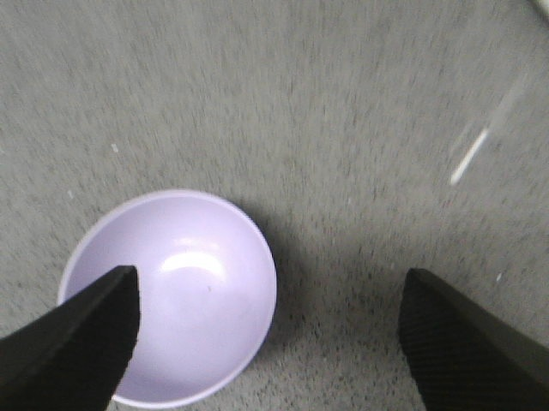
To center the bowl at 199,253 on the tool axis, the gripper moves 53mm left and 85mm down.
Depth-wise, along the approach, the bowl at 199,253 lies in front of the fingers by 177mm.
